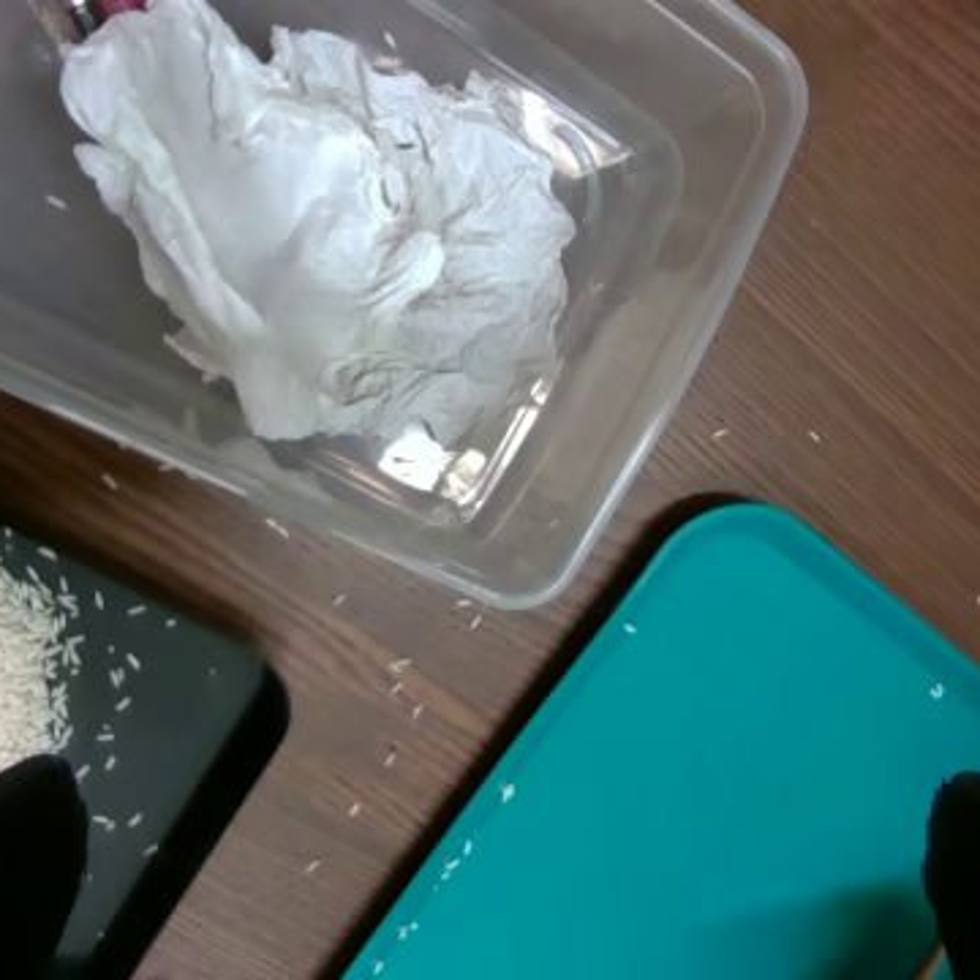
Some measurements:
Camera view: the black tray at [200, 725] left or right of the gripper? Answer in JSON.
Answer:
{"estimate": "left"}
How far should the end effector advance along its axis to be level with the black tray at [200, 725] in inches? A rough figure will do. Answer in JSON.
Answer:
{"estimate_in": 8}
